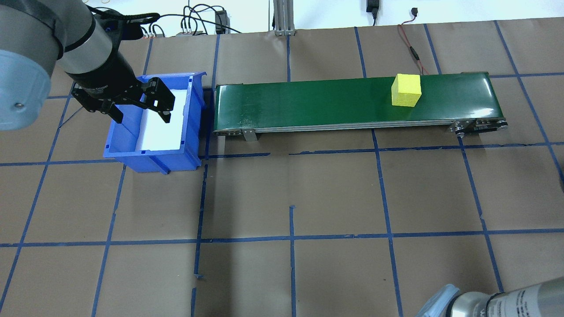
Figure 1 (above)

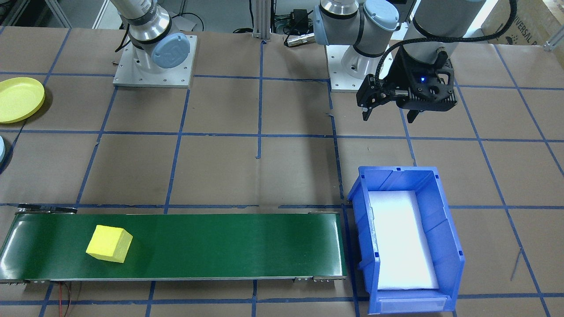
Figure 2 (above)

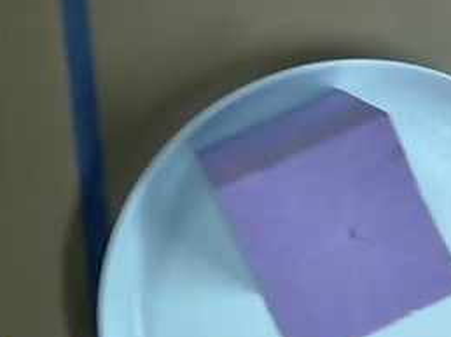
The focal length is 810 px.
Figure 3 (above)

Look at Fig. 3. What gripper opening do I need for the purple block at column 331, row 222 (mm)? ~62 mm.
